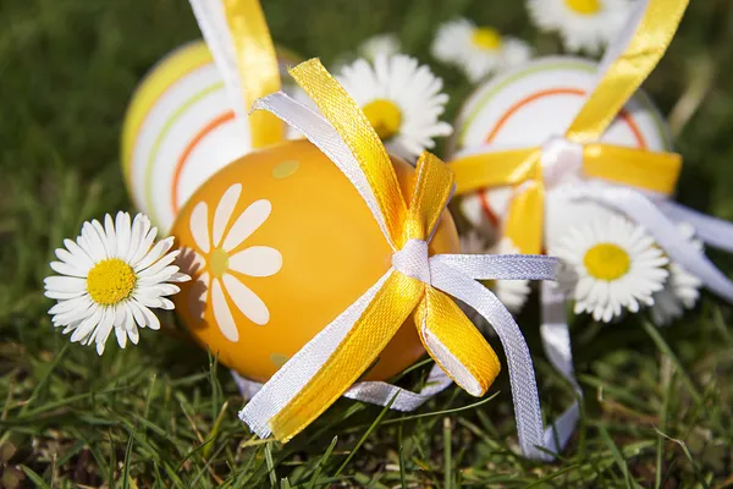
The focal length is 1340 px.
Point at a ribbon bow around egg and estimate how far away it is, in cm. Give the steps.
Location: (401, 284)
Edge pixels: (317, 60), (533, 456)
Size in the image = sqrt((533 - 317)^2 + (456 - 60)^2) = 451 px
Physical size ≈ 7.4 cm
Distance from the camera = focal length * physical size / size in the image = 1340 * 7.4 / 451 = 22.0 cm
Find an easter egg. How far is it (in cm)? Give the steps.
Location: (284, 259)
Edge pixels: (183, 284), (455, 227)
Size in the image = sqrt((455 - 183)^2 + (284 - 227)^2) = 278 px
Physical size ≈ 4.6 cm
Distance from the camera = focal length * physical size / size in the image = 1340 * 4.6 / 278 = 22.2 cm
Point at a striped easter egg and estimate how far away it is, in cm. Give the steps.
Location: (539, 120)
Edge pixels: (448, 159), (644, 95)
Size in the image = sqrt((644 - 448)^2 + (159 - 95)^2) = 206 px
Physical size ≈ 4.0 cm
Distance from the camera = focal length * physical size / size in the image = 1340 * 4.0 / 206 = 26.0 cm
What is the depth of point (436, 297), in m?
0.22
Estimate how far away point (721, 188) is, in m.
0.32
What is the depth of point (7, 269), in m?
0.29
